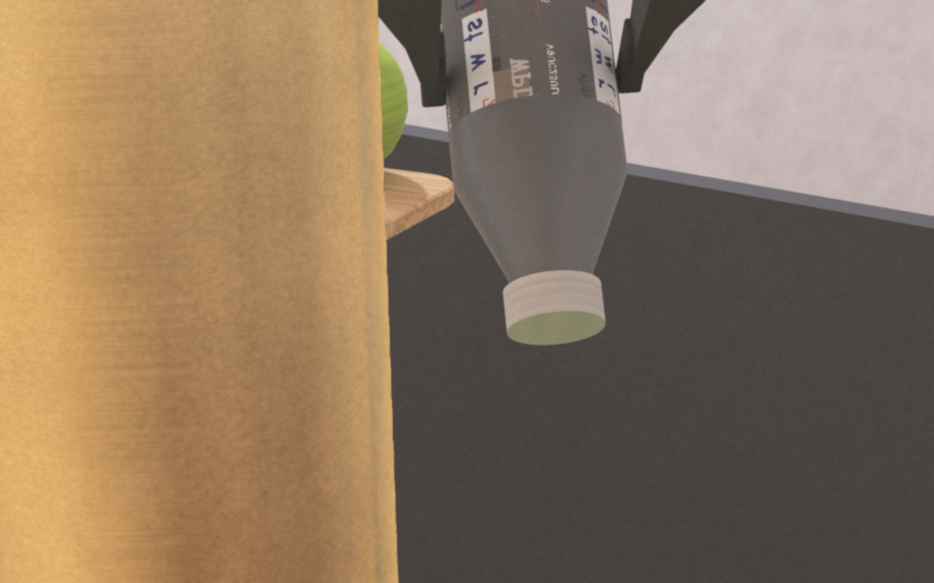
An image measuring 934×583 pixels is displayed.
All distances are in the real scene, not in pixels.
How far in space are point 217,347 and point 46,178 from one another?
0.128 feet

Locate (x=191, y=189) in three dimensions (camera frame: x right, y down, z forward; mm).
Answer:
(-43, -16, 346)

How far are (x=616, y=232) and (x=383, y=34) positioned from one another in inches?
119.31

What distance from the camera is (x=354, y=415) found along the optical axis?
38.2 cm

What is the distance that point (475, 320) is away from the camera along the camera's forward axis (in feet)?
4.071

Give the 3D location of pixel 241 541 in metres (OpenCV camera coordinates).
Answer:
(-0.038, 0.042, 0.371)

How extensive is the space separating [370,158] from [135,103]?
51 millimetres

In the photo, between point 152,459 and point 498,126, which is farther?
point 498,126

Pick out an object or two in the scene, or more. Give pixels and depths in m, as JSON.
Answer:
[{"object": "bottle", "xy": [537, 151], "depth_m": 0.664}]

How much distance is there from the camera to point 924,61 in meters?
4.665

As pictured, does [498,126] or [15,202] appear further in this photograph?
[498,126]

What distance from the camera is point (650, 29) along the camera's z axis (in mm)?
652

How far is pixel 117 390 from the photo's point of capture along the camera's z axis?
35.7cm

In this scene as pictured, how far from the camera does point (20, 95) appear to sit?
0.340m

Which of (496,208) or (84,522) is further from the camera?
(496,208)

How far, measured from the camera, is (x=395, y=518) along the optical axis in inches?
16.26

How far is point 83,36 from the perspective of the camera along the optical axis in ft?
1.098

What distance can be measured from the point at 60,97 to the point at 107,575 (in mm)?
83
